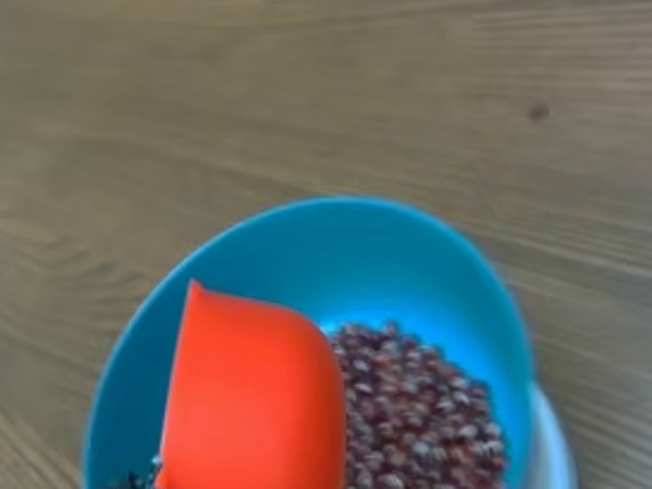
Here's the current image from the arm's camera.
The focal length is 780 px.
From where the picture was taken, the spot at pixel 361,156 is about 46.4 cm away.
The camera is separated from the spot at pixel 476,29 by 48.0 cm.
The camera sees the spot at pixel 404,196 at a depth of 43.5 cm.
